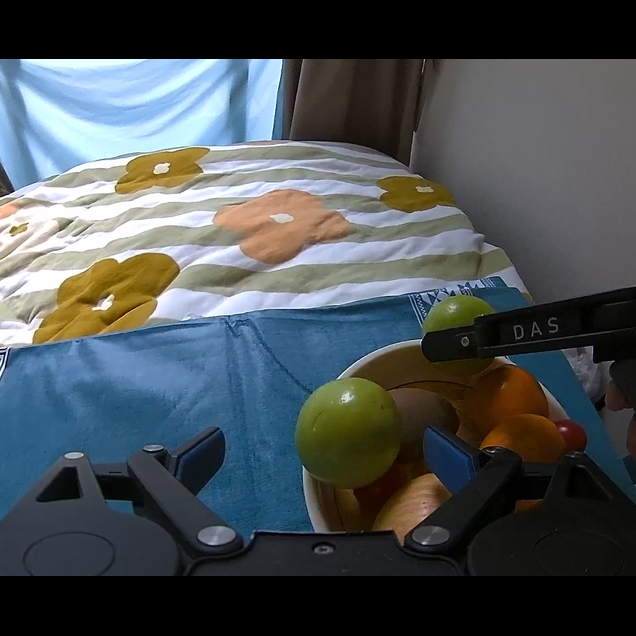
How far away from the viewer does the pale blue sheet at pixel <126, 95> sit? 42.1 in
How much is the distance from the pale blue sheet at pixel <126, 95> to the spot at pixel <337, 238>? 43.3 in
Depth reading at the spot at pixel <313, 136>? 50.9 in
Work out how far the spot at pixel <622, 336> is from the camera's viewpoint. 3.9 in
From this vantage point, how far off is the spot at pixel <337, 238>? 29.9 in
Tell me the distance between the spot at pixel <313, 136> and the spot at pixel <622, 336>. 55.0 in
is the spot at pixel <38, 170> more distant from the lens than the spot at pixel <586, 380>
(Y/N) Y
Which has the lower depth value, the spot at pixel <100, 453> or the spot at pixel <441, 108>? the spot at pixel <100, 453>
